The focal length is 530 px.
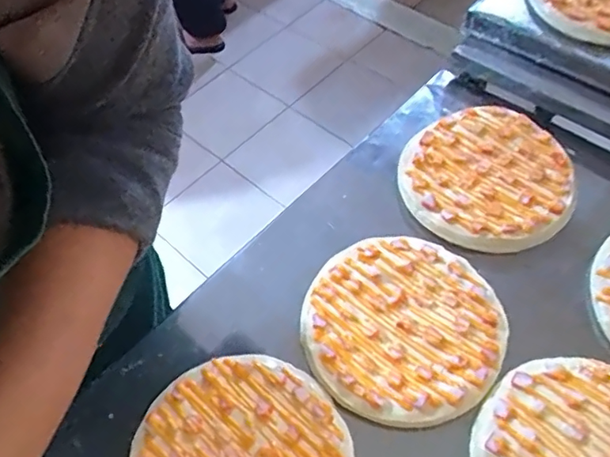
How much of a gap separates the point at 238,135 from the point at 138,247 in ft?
5.254

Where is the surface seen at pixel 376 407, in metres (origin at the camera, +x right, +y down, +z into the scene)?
(0.067, 0.169, 0.503)

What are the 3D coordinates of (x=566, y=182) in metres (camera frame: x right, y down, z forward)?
(0.305, -0.054, 0.634)

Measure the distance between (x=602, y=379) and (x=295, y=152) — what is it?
54.41 inches

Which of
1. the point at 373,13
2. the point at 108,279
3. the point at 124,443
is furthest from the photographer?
the point at 373,13

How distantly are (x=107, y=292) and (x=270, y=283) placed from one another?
1.221ft

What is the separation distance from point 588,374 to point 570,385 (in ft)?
0.080

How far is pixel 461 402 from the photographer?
1.635ft

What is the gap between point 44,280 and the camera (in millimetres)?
267

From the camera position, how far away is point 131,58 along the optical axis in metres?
0.261

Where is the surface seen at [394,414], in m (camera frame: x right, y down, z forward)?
(0.084, 0.175, 0.502)

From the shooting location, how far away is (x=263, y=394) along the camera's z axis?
1.683 feet

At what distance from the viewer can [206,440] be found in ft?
1.614

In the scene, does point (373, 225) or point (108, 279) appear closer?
point (108, 279)

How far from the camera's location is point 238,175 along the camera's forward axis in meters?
1.631

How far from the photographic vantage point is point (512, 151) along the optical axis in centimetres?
65.4

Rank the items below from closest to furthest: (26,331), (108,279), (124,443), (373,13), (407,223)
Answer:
(26,331), (108,279), (124,443), (407,223), (373,13)

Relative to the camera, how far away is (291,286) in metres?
0.645

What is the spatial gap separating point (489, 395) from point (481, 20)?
48.4 centimetres

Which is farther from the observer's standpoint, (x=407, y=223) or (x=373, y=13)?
(x=373, y=13)

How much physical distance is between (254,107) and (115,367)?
138.4 centimetres

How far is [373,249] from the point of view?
23.61 inches
